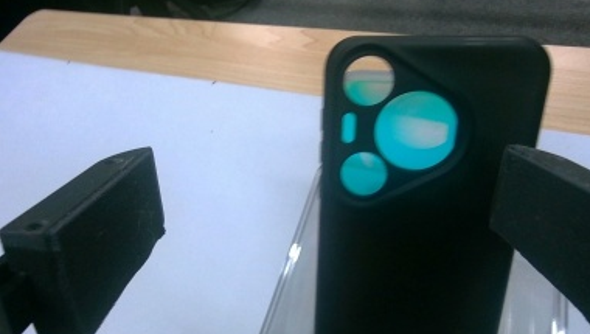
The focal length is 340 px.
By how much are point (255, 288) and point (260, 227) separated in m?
0.04

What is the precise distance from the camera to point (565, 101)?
0.24 metres

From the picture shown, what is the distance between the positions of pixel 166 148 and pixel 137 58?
0.18 metres

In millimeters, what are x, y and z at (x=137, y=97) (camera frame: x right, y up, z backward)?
(-154, 68, -331)

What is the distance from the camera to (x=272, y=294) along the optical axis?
20.7cm

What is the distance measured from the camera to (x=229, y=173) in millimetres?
260

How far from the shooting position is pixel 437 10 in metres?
1.24

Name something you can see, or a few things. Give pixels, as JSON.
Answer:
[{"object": "phone case", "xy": [432, 212]}]

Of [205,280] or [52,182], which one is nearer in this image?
[205,280]

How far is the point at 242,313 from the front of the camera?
20.6cm

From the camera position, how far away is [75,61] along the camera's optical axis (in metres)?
0.43

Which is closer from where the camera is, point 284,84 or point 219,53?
point 284,84

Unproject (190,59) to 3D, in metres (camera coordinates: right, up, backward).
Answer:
(-0.116, 0.119, -0.375)

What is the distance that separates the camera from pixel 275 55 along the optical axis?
13.61 inches

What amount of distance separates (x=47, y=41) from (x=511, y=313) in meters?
0.60

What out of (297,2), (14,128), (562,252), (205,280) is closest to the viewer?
(562,252)

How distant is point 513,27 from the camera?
1113mm

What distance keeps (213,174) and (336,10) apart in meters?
1.31
